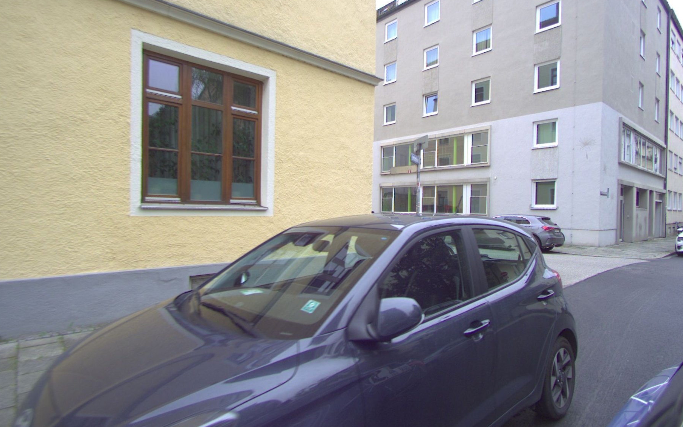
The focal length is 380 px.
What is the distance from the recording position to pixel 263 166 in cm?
597

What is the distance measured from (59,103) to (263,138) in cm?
262

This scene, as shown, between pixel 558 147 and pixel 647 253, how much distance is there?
5.76 metres

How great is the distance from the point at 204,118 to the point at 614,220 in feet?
61.6

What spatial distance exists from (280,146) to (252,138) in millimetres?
492

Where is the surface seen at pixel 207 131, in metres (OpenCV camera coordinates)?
(-2.09, -1.22, 5.84)

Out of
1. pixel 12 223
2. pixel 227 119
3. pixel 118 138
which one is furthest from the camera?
pixel 227 119

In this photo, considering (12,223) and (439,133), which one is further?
(439,133)

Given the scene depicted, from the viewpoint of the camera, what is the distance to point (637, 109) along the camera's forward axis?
19727 millimetres

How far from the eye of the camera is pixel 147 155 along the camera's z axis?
5.11 m

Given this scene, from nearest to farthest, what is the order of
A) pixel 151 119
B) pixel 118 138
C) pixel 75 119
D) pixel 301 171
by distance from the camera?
pixel 75 119, pixel 118 138, pixel 151 119, pixel 301 171

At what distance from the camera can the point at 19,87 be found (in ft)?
12.8

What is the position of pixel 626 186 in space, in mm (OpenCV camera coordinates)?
(14986, -1359, 19750)

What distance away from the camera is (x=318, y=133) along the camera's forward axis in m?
6.45

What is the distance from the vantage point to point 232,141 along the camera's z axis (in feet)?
19.3

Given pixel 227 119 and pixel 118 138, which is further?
pixel 227 119

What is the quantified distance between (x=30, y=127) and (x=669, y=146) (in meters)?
32.8

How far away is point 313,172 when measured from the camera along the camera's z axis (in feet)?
21.1

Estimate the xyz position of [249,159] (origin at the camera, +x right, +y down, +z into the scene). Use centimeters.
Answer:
(-147, -83, 597)

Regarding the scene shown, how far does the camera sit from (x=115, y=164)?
4499 mm

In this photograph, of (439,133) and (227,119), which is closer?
(227,119)

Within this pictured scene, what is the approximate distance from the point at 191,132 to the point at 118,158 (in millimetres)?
1390

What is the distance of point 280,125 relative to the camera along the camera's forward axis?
5987 millimetres
